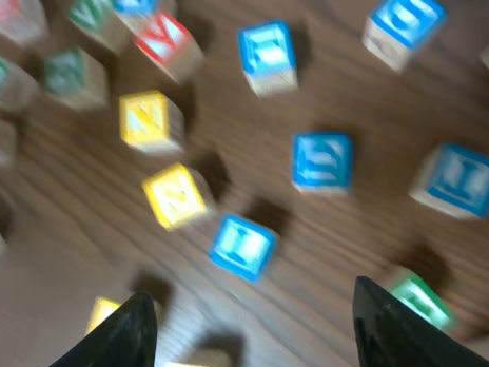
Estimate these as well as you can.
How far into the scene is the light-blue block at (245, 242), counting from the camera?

Maybe 19.8 cm.

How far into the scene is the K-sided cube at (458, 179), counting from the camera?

Maybe 18.0 cm.

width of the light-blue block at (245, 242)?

I'd say 3.3 cm.

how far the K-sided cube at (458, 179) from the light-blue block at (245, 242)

~12.0 cm

